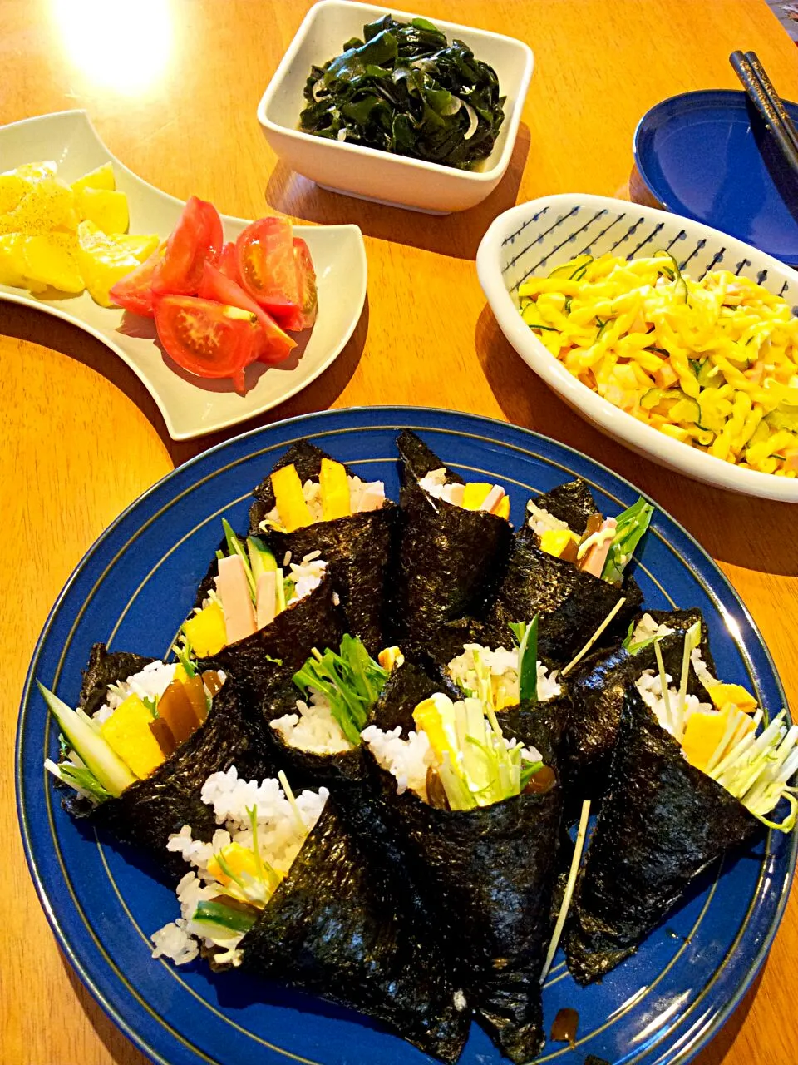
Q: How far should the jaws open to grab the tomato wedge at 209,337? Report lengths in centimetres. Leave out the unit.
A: 3.4
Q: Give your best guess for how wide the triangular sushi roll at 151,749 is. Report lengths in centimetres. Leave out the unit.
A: 6.6
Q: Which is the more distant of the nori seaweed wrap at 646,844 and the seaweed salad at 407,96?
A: seaweed salad
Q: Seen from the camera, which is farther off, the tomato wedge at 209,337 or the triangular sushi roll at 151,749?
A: tomato wedge
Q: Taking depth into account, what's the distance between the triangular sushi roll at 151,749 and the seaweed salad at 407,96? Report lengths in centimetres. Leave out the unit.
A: 33.5
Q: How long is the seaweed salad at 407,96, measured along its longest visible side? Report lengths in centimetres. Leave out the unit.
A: 9.9
